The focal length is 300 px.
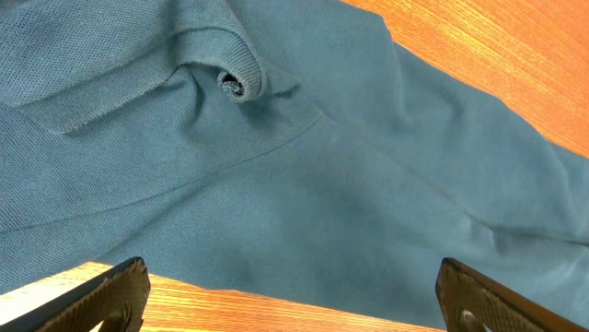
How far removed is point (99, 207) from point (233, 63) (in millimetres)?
120

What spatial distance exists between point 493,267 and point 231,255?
27.0 cm

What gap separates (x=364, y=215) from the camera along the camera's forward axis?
248 millimetres

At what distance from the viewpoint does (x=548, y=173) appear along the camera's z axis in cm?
33.1

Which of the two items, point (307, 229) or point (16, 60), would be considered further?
point (307, 229)

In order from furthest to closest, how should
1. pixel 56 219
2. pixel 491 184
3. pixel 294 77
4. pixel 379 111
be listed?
1. pixel 491 184
2. pixel 379 111
3. pixel 294 77
4. pixel 56 219

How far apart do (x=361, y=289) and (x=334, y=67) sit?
182mm

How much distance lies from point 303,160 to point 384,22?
13.6 cm

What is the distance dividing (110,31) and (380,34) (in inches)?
7.76

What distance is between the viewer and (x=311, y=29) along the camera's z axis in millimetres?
226

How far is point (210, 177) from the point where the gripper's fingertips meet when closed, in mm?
125

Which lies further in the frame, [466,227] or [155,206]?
[466,227]

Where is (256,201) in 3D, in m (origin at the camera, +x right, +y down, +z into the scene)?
(-0.028, 0.025, 0.216)

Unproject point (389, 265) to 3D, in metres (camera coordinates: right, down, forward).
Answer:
(0.082, 0.085, 0.259)

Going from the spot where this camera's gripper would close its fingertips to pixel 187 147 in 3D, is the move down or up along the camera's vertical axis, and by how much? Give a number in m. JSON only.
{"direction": "up", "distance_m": 0.047}

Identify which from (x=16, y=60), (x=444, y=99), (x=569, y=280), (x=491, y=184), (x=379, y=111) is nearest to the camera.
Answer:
(x=16, y=60)

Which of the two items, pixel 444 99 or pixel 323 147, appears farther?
pixel 444 99

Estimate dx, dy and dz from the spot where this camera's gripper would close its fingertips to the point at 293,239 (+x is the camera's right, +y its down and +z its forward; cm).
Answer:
(-0.1, 2.1, 13.1)

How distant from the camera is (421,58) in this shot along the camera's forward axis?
26.3cm

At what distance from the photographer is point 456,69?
279 mm

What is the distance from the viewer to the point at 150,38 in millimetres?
153

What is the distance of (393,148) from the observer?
0.256 meters

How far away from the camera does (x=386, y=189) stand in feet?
0.835

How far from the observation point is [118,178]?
184 mm

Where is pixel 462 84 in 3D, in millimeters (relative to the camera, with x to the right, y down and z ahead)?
(158, -78, 281)

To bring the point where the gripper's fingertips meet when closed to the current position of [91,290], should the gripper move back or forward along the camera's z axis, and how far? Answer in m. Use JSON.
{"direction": "back", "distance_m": 0.025}

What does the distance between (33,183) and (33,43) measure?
83 millimetres
